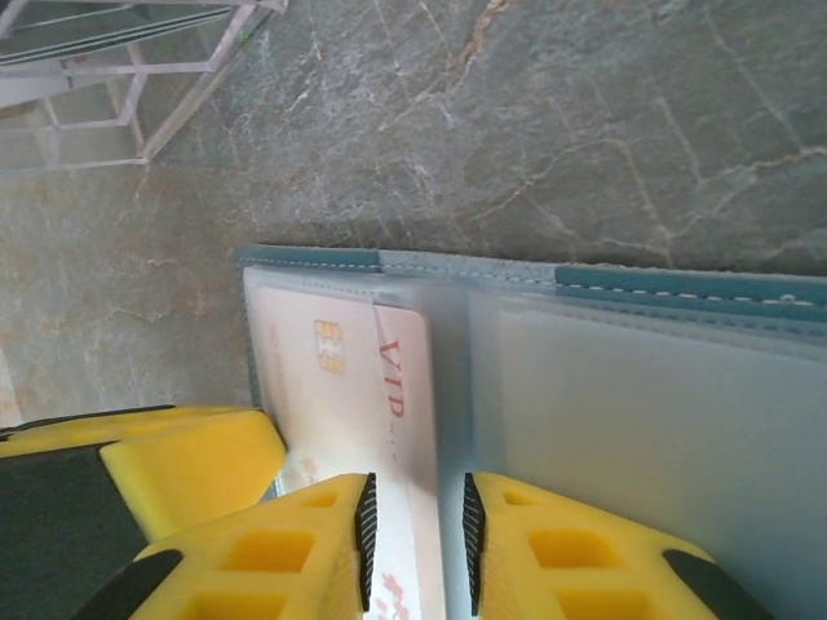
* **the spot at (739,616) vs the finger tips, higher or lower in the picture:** lower
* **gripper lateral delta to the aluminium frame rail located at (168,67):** 6.3cm to the left
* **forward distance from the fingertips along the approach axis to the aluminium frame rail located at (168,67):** 7.0cm
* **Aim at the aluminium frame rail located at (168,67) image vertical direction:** up
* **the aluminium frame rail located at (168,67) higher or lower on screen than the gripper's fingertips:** higher
